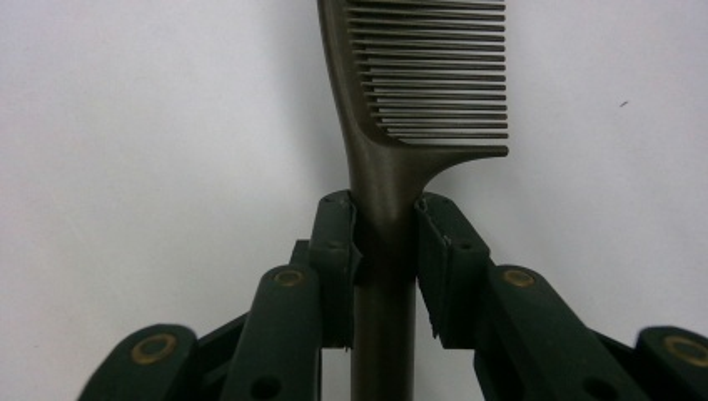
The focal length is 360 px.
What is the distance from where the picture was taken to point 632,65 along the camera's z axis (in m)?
0.131

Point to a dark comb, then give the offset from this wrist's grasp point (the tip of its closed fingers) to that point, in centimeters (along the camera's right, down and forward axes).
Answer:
(393, 107), offset (0.0, -2.7, -3.2)

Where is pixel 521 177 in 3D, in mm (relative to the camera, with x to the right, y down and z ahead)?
(60, -8, 130)

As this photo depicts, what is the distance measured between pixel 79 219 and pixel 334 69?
107 mm

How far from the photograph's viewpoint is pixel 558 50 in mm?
130

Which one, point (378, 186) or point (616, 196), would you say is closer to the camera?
point (378, 186)

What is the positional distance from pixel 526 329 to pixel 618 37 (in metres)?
0.130

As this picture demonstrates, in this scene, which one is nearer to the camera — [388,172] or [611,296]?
[388,172]

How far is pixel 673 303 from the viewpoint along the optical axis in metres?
0.133

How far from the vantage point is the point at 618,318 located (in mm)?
132

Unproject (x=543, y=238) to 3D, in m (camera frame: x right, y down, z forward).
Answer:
(0.069, 0.014, 0.130)

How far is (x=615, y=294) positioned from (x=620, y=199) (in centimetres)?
3.5

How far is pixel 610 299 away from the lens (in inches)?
5.18

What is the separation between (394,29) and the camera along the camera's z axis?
0.258 feet

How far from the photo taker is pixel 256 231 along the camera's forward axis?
0.416ft

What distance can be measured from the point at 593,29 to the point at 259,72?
12.1cm

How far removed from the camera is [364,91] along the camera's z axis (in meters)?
0.080
